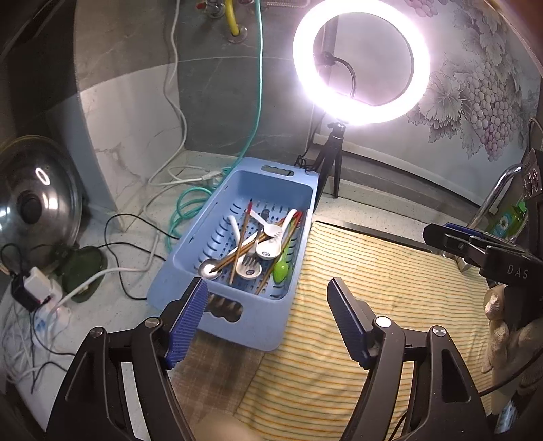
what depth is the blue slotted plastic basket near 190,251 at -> 31.5 cm
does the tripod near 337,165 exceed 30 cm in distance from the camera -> yep
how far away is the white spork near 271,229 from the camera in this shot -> 40.0 cm
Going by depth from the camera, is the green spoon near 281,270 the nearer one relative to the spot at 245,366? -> nope
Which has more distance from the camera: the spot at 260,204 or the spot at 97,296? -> the spot at 260,204
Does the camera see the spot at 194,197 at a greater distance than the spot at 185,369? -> yep
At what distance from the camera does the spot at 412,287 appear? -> 30.9 cm
